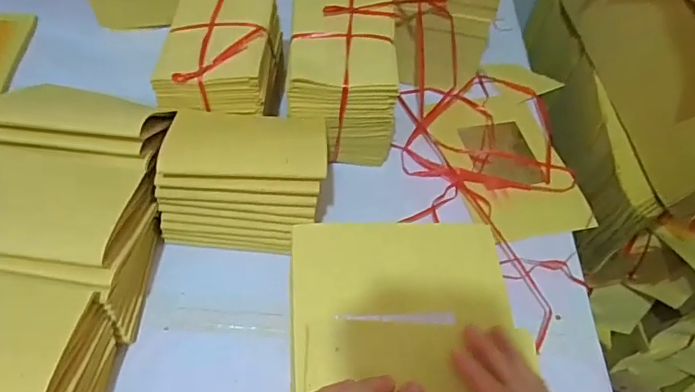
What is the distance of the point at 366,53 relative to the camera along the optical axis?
1.837ft

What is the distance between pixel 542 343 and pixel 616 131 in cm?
32.5

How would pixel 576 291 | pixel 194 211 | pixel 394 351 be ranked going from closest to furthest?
pixel 394 351, pixel 194 211, pixel 576 291

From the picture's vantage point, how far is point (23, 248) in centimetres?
48.9

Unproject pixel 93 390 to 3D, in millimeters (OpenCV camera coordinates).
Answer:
(-219, 166, 436)

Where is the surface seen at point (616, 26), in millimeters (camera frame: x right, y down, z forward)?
(364, -229, 708)

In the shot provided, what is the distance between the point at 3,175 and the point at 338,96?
344mm

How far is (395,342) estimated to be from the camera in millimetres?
366

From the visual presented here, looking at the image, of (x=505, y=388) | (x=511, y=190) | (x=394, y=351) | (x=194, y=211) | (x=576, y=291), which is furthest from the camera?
(x=511, y=190)

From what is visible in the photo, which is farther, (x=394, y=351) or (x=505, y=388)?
(x=394, y=351)

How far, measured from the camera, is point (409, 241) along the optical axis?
0.400 meters

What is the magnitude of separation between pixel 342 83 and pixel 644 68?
0.396 metres

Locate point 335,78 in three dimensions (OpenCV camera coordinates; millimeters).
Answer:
(-13, -125, 548)

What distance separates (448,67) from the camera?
0.705 metres

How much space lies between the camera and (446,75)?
71.3 centimetres

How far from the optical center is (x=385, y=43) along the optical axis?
0.567 metres

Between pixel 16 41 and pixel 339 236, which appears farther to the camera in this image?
pixel 16 41

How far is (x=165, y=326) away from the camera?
0.511 meters

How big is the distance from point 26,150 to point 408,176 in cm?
42.6

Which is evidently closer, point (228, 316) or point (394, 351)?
point (394, 351)

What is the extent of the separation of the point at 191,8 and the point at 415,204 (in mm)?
356

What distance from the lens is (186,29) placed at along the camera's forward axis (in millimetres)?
586

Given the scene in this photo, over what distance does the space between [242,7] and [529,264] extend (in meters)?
0.447
